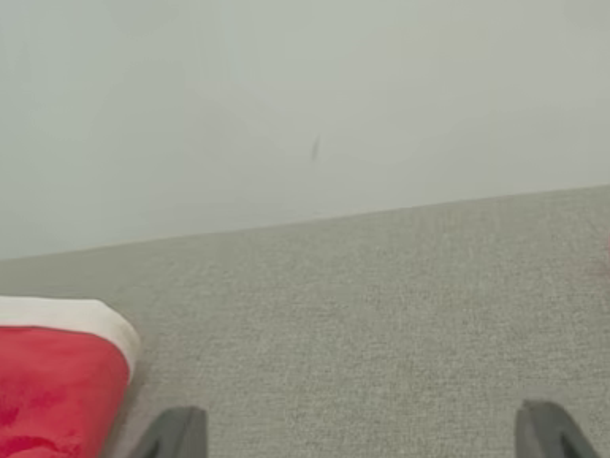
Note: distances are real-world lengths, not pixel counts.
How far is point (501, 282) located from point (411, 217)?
0.396 feet

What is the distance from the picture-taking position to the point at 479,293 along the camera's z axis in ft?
1.098

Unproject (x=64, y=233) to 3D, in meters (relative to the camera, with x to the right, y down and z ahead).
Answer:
(-0.205, 0.007, 0.705)

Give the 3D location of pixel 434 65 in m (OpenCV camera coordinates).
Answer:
(0.097, -0.118, 0.607)

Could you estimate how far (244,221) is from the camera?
675mm

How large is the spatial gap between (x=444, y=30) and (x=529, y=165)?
118 millimetres

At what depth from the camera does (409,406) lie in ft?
0.878

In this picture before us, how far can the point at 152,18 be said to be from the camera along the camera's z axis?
63.4 centimetres

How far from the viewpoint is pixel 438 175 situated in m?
0.632

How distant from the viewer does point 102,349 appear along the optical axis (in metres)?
0.295

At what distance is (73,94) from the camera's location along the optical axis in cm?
66.3

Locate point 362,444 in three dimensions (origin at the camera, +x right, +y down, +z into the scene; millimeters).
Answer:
(18, 71, 253)

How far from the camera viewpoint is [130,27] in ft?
2.096

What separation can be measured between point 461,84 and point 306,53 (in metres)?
0.118

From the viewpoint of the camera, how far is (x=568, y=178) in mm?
612
